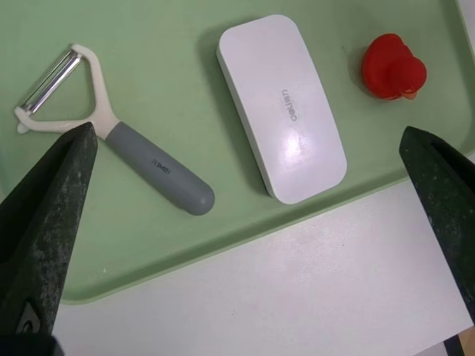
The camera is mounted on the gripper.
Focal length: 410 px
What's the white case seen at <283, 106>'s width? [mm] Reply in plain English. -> A grasp on the white case seen at <283, 106> requires a jaw opening of about 62 millimetres.
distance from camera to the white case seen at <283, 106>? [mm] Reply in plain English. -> From where the picture was taken, the white case seen at <283, 106> is about 279 millimetres away.
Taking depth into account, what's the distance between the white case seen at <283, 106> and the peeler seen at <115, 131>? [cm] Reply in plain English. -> The real-world distance between the white case seen at <283, 106> and the peeler seen at <115, 131> is approximately 11.4 centimetres.
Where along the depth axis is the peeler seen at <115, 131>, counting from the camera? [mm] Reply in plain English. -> Relative to the camera, the peeler seen at <115, 131> sits at a depth of 271 millimetres.
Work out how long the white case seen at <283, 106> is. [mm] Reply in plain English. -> At full length, the white case seen at <283, 106> measures close to 130 millimetres.
